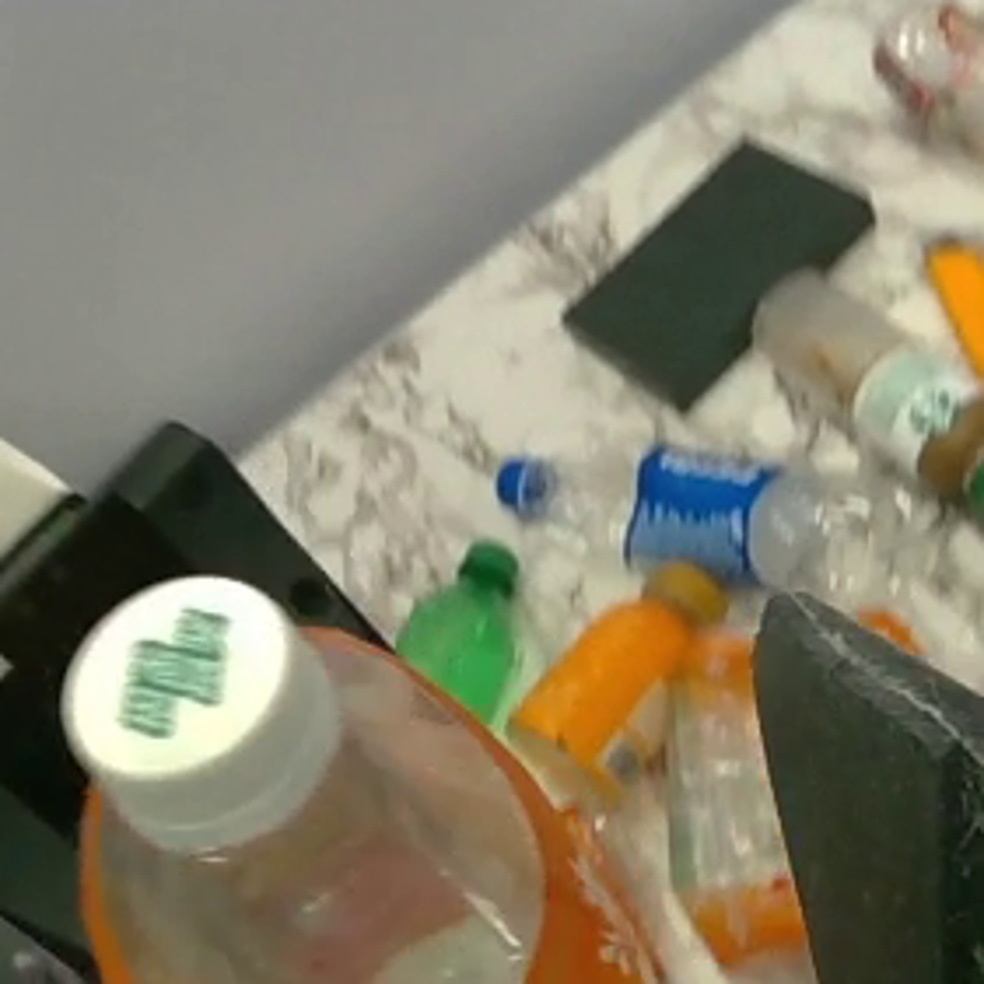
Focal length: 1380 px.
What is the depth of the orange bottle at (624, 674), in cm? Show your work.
Real size ≈ 5.3 cm
Edge pixels: (579, 635), (666, 711)
Size in the image = √((666 − 579)² + (711 − 635)²) = 116 px
Distance = focal length × real size / size in the image = 1380 × 5.3 / 116 = 63.1 cm
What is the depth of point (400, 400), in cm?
87.4
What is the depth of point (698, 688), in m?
0.61
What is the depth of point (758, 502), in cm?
64.7
